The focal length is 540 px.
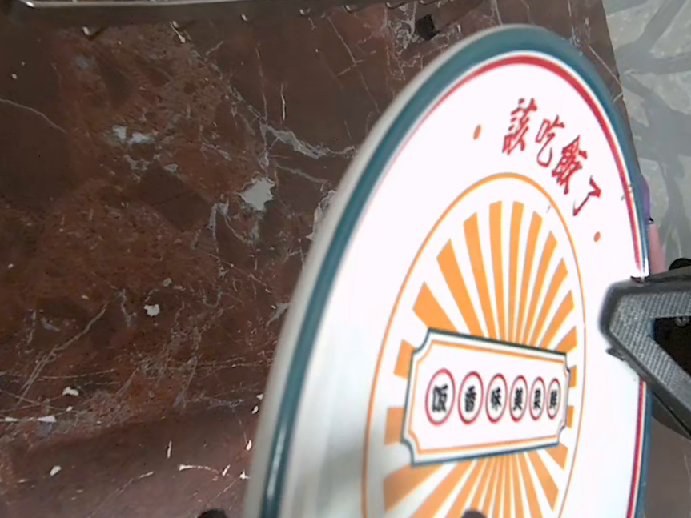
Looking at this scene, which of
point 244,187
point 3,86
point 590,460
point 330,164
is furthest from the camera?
point 330,164

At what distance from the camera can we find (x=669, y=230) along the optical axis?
69.2 centimetres

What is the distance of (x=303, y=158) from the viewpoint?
301 mm

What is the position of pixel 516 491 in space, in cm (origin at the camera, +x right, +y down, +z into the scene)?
(4.6, 5.8, 14.7)

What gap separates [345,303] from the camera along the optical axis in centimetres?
8.0

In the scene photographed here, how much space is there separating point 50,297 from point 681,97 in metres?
0.736

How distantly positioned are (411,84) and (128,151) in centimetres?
17.9

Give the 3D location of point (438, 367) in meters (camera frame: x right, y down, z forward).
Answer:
(0.020, 0.021, 0.115)

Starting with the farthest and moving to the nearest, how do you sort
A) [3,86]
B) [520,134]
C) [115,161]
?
[115,161], [3,86], [520,134]

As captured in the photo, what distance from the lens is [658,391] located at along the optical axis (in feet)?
0.630

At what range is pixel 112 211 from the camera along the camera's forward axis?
0.228 m

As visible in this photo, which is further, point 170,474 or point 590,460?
point 170,474

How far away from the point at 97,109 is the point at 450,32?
0.973 feet

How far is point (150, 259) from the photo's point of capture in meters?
0.236

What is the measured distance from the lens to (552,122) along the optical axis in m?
0.140

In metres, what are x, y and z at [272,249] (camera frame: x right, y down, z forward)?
(-0.037, -0.005, 0.278)

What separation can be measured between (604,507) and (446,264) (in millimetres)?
122

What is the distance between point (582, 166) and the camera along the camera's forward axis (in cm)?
15.7

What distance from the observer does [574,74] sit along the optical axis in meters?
0.139

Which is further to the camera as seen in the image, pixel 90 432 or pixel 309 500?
pixel 90 432

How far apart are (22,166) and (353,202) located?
18.4 cm

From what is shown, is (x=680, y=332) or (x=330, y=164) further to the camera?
(x=330, y=164)

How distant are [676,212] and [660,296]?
59.8 cm
